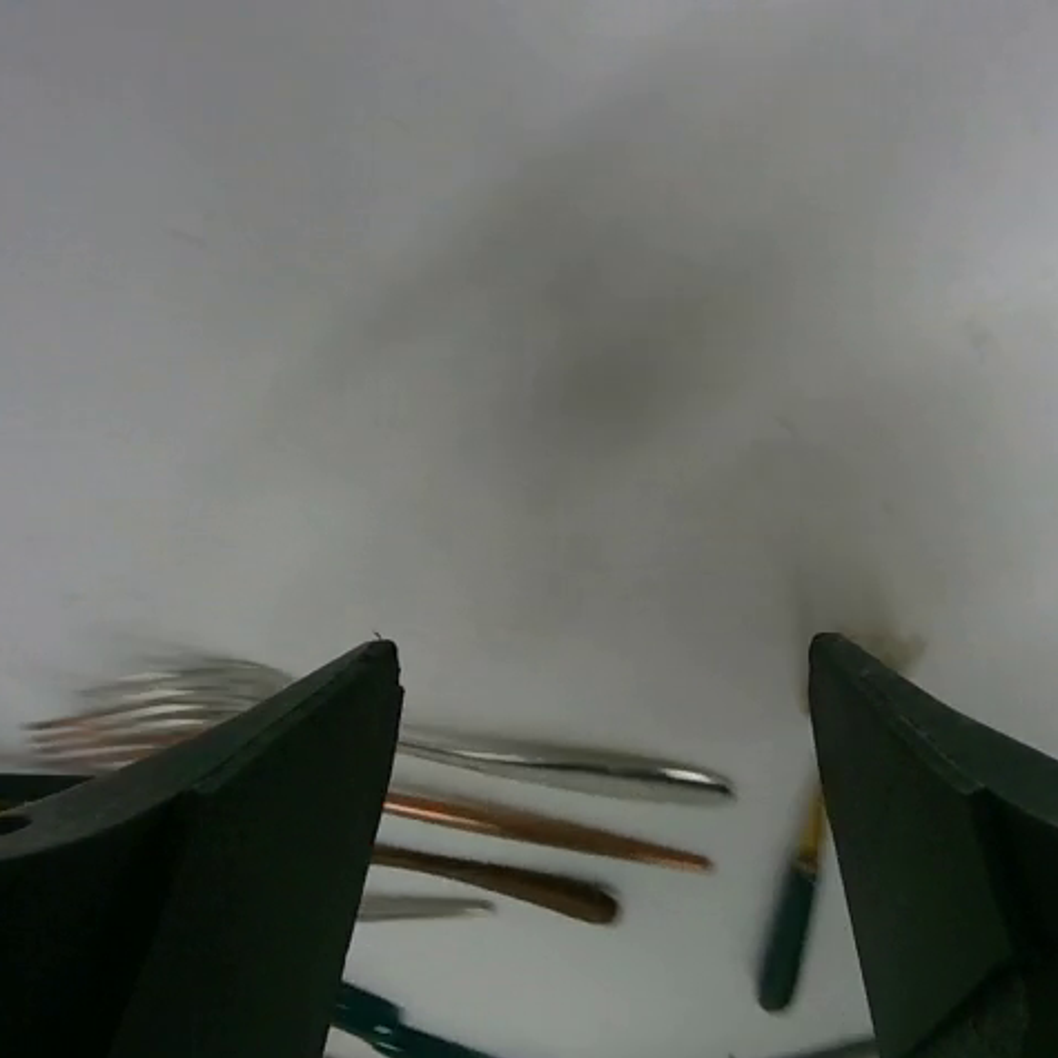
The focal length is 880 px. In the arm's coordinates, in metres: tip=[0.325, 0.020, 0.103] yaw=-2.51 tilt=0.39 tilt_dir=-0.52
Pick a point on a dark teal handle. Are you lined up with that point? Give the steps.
Dark teal handle: pixel (787, 945)
Spot straight below the gripper: (666, 461)
Gap right in the picture ≈ 0.044 m
Gap up in the picture ≈ -0.189 m
Picture right, in the arm's axes = (cos(yaw), sin(yaw)) = (cos(-2.51), sin(-2.51)) = (-0.807, -0.590)
Picture up, in the arm's axes = (-sin(yaw), cos(yaw)) = (0.590, -0.807)
Move = gap right · picture right + gap up · picture up = 0.044 · (-0.807, -0.590) + (-0.189) · (0.590, -0.807) = (-0.147, 0.127) m
New position = tip + move = (0.325, 0.020) + (-0.147, 0.127) = (0.178, 0.147) m
Length of the move = √((-0.147)² + 0.127²) = 0.194 m
Lined up (within 0.02 m)? 0.194 ≥ 0.02, so no
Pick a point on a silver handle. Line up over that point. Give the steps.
Silver handle: pixel (602, 774)
Spot straight below the gripper: (666, 461)
Gap right in the picture ≈ -0.020 m
Gap up in the picture ≈ -0.110 m
Picture right, in the arm's axes = (cos(yaw), sin(yaw)) = (cos(-2.51), sin(-2.51)) = (-0.807, -0.590)
Picture up, in the arm's axes = (-sin(yaw), cos(yaw)) = (0.590, -0.807)
Move = gap right · picture right + gap up · picture up = -0.020 · (-0.807, -0.590) + (-0.110) · (0.590, -0.807) = (-0.049, 0.101) m
New position = tip + move = (0.325, 0.020) + (-0.049, 0.101) = (0.276, 0.121) m
Length of the move = √((-0.049)² + 0.101²) = 0.112 m
Lined up to begin with (within 0.02 m)? 0.112 ≥ 0.02, so no
